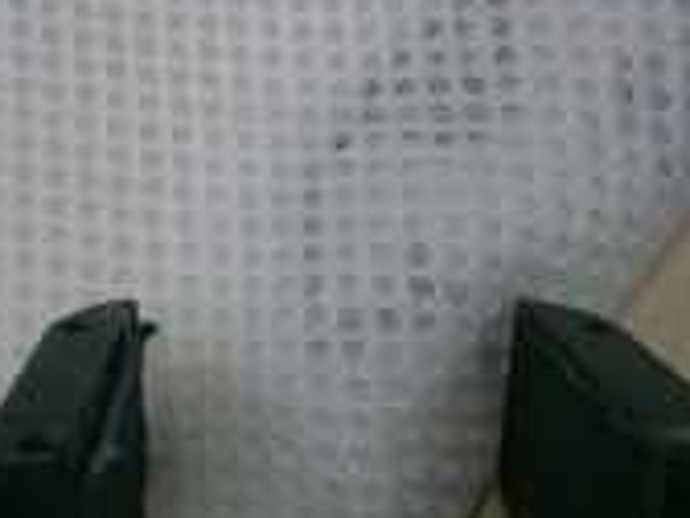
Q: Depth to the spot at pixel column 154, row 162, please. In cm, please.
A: 10.4
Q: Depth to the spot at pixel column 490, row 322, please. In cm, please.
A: 9.7
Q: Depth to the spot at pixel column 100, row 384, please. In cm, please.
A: 7.8
